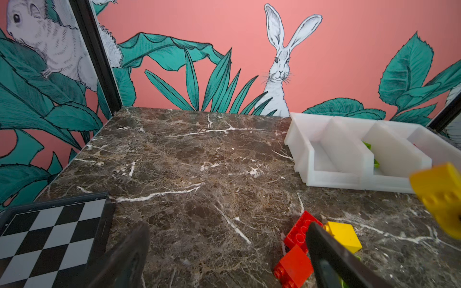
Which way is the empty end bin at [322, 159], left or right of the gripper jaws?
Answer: right
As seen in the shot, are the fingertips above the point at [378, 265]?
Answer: yes
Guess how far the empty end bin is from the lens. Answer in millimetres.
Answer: 415
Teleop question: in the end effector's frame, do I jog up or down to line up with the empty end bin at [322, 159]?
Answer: down
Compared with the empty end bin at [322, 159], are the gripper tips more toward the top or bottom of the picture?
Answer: bottom
